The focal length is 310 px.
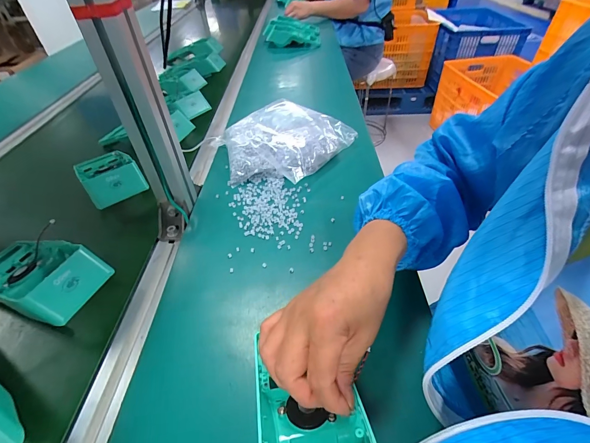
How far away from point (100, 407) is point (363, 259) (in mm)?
269

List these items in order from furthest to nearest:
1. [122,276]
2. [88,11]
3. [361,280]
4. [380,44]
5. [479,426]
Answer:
[380,44], [122,276], [88,11], [361,280], [479,426]

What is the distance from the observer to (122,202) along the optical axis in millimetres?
476

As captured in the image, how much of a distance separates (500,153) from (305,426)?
0.904ft

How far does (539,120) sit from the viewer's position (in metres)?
0.240

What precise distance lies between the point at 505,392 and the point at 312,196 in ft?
1.116

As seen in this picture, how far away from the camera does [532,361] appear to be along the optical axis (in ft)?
0.621

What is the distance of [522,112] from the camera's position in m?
0.249

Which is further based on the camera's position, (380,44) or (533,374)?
(380,44)

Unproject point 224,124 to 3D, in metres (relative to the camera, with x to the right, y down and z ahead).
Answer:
(-0.159, -0.218, 0.692)

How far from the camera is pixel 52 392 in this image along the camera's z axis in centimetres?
29.5

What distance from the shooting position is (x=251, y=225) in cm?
43.3

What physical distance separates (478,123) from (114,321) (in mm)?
438

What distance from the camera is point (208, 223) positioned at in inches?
17.44

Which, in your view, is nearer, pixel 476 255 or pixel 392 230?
pixel 476 255

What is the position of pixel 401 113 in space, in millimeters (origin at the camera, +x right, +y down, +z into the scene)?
(793, -803, 2296)

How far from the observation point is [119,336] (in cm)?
32.7

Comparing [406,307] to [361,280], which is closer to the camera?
[361,280]

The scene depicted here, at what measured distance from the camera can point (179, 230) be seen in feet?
1.418

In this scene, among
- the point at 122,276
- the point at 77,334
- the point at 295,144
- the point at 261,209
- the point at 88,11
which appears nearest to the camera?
the point at 88,11

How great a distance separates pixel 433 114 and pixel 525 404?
2.196 m

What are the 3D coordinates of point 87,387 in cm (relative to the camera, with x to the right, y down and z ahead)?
(-20.0, 16.0, 29.7)

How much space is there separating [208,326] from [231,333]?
2.7 cm
